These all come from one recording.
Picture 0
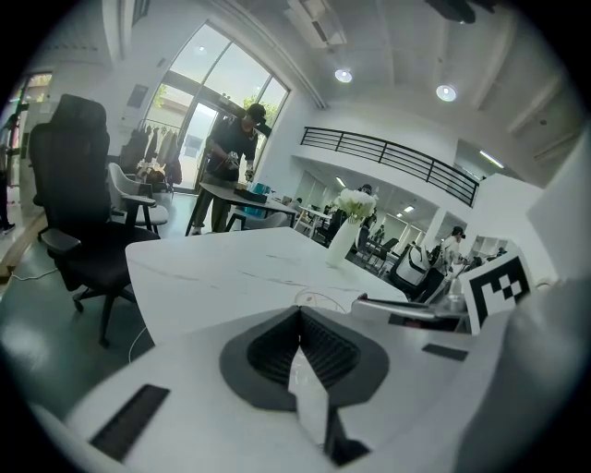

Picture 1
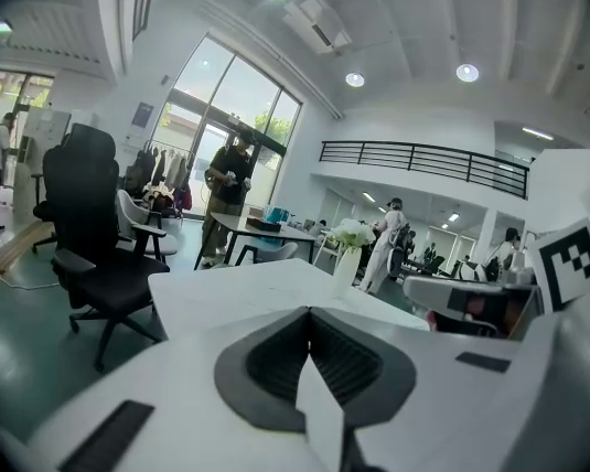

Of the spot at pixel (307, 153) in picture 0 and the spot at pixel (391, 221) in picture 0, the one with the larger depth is the spot at pixel (391, 221) in picture 0.
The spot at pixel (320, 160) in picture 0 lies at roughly 419 centimetres from the camera.
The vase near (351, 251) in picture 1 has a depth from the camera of 57 centimetres.
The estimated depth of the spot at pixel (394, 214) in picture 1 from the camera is 212 centimetres.
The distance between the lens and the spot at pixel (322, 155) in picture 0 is 415 centimetres.
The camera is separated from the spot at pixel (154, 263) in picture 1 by 86 centimetres.
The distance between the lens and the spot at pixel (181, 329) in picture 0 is 13 centimetres.
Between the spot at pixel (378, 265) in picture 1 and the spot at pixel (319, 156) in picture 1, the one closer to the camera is the spot at pixel (378, 265) in picture 1.
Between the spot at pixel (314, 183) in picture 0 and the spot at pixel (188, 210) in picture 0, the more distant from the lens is the spot at pixel (314, 183) in picture 0.
